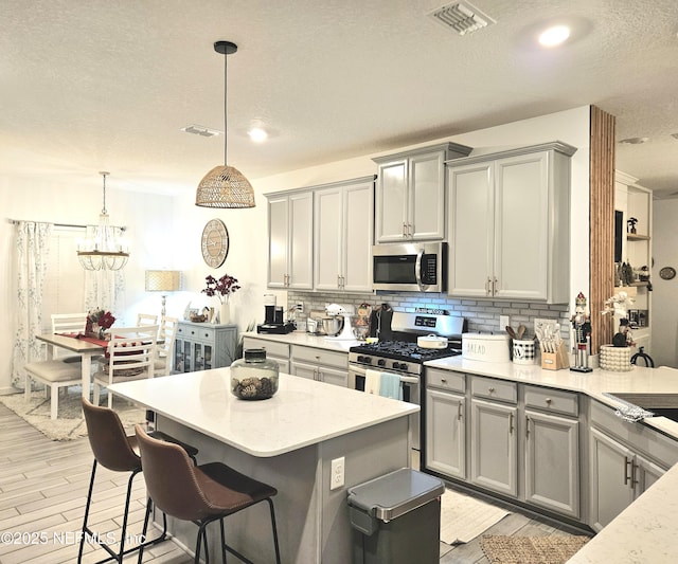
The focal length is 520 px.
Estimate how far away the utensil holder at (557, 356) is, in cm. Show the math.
Opposite edges: (540, 357), (568, 357)
Real size ≈ 18.7 cm
Size in the image = 568 - 540 = 28 px
Depth = focal length · real size / size in the image = 520 · 18.7 / 28 = 347.3 cm
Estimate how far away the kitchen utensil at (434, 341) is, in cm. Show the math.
Opposite edges: (417, 341), (447, 342)
Real size ≈ 24.8 cm
Size in the image = √((447 - 417)² + (342 - 341)²) = 30 px
Depth = focal length · real size / size in the image = 520 · 24.8 / 30 = 429.9 cm
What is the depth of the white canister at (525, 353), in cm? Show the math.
Opposite edges: (525, 338), (525, 364)
Real size ≈ 17.8 cm
Size in the image = 364 - 338 = 26 px
Depth = focal length · real size / size in the image = 520 · 17.8 / 26 = 356.0 cm
